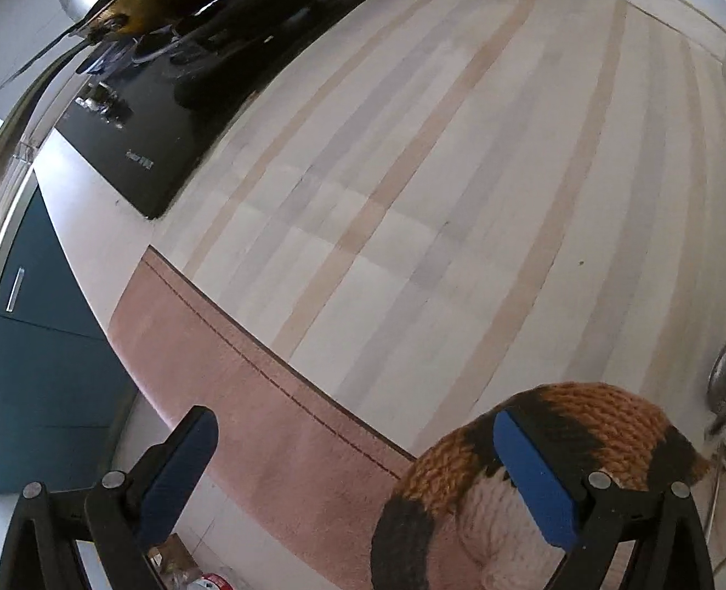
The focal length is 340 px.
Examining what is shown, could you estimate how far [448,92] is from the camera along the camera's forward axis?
15.2 cm

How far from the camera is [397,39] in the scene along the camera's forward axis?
0.175 m

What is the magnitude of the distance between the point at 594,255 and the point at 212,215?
0.185m

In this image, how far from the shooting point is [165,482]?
65 mm

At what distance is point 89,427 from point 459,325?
51.75 inches

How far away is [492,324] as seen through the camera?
0.118m

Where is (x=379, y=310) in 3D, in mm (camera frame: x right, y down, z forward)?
(6, 6, 130)

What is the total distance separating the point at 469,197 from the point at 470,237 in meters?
0.019

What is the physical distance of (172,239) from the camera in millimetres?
169

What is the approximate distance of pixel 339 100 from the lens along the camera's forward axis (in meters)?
0.167

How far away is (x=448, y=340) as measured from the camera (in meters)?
0.121

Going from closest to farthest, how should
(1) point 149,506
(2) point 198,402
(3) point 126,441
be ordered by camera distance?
1. (1) point 149,506
2. (2) point 198,402
3. (3) point 126,441

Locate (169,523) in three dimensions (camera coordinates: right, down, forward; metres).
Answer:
(-0.050, 0.059, 0.062)

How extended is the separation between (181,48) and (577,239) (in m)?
0.313

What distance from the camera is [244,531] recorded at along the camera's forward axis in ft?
2.686

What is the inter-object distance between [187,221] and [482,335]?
16.2cm

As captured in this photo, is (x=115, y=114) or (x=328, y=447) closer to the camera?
(x=328, y=447)

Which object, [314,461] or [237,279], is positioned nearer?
[314,461]

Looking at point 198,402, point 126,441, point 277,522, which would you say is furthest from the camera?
point 126,441

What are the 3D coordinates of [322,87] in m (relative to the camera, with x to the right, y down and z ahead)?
(-0.023, -0.125, 0.174)

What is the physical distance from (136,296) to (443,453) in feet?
0.592

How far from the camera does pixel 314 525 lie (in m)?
0.111

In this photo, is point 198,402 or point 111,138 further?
point 111,138
